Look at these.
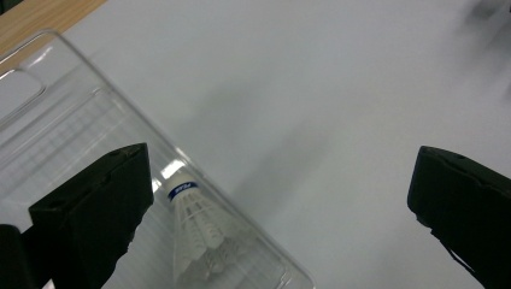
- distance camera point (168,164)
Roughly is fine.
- 0.24 m.
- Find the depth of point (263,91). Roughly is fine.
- 0.26 m.
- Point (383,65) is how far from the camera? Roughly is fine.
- 0.27 m.
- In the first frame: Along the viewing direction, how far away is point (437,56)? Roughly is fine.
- 0.28 m.
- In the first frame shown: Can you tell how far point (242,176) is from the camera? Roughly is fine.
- 0.24 m.
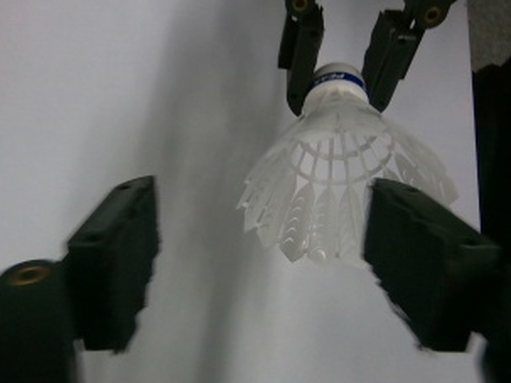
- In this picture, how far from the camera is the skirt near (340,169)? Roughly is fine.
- 0.14 m.
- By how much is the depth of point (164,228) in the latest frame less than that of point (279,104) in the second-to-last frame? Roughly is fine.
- 0.03 m.
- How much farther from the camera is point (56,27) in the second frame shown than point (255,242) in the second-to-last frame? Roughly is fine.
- 0.05 m.
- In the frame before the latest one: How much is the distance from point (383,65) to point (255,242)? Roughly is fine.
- 0.22 m.
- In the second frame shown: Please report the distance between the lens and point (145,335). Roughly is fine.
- 0.20 m.
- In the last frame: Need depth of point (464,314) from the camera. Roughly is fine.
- 0.07 m.
